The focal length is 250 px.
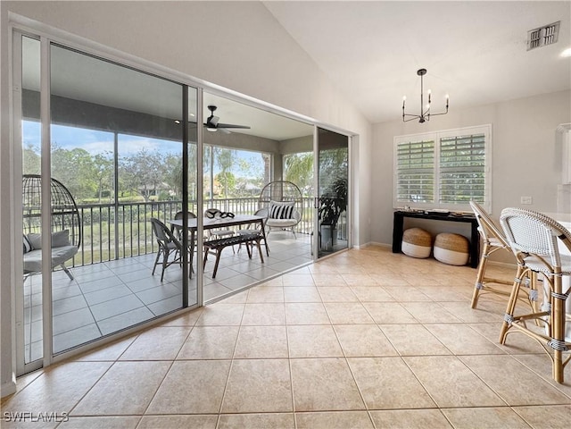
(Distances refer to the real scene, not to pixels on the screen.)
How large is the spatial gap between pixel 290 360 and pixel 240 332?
53 centimetres

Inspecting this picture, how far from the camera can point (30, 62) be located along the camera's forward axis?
1.57m

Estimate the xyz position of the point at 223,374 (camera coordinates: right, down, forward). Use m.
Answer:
(-0.40, 1.01, 1.61)

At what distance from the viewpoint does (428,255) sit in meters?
4.29

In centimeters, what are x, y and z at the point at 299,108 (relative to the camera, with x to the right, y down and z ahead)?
(18, -140, 335)

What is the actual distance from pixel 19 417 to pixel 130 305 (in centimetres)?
90

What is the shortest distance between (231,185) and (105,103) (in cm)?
487

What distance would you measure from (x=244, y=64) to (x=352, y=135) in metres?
2.68

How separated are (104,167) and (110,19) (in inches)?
40.2

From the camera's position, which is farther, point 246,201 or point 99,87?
point 246,201

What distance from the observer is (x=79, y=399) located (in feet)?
4.59

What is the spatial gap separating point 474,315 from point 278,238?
4.34 metres

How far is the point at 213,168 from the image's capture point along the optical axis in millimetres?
6395

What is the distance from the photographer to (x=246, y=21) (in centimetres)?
265

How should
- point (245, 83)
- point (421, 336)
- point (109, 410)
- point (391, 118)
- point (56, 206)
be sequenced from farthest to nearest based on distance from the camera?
point (391, 118) > point (245, 83) > point (421, 336) > point (56, 206) > point (109, 410)

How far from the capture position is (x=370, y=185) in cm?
512

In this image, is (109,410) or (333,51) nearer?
(109,410)

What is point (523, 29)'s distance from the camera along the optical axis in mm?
2561

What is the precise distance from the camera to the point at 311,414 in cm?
132

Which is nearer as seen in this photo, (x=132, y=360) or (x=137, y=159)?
(x=132, y=360)

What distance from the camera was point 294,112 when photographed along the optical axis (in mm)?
3309

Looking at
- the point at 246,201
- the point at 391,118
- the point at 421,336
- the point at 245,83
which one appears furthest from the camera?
the point at 246,201

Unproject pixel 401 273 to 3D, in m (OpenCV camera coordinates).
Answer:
(1.63, 0.83, 3.57)
